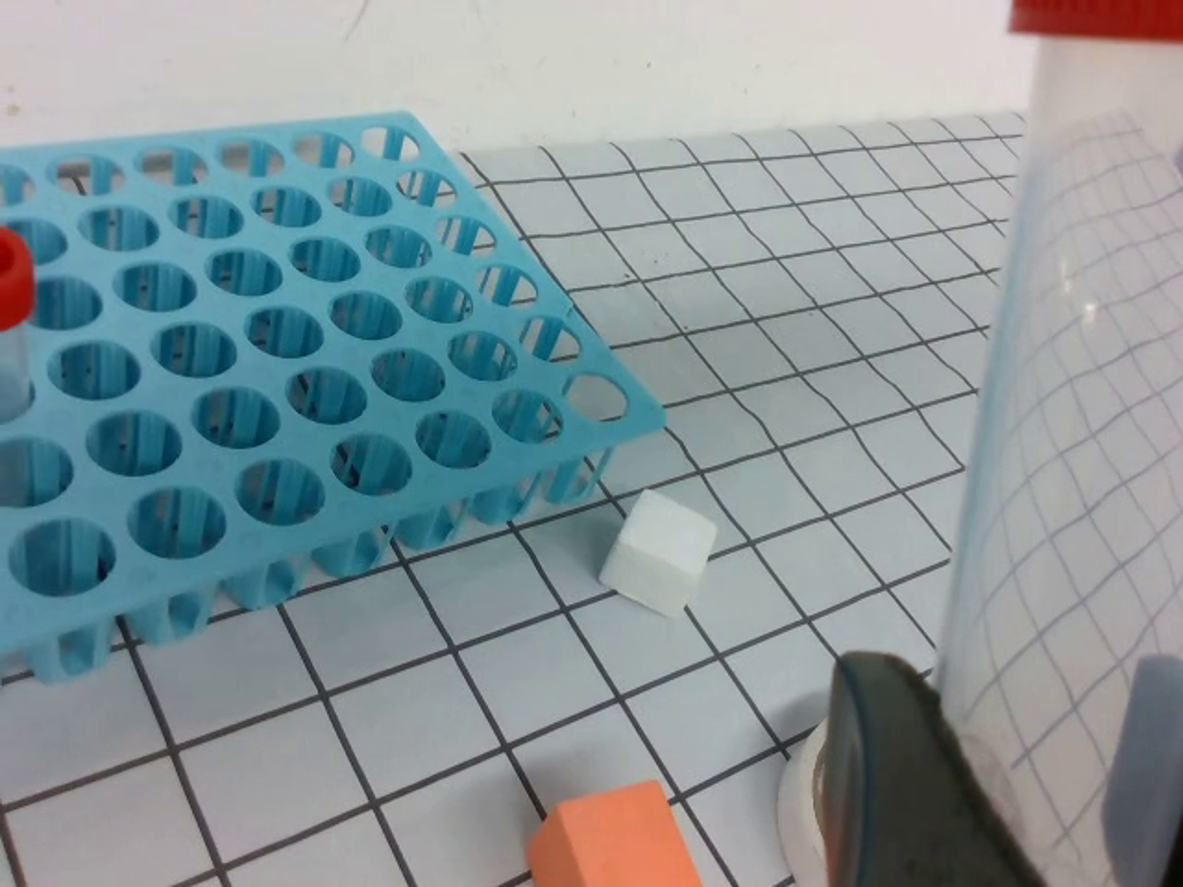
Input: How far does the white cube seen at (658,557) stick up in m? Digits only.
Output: 0.028
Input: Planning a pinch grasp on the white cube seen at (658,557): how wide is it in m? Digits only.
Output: 0.035
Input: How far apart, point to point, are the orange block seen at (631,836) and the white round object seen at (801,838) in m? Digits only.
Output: 0.077
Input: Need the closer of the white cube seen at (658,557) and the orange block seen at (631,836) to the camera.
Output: orange block
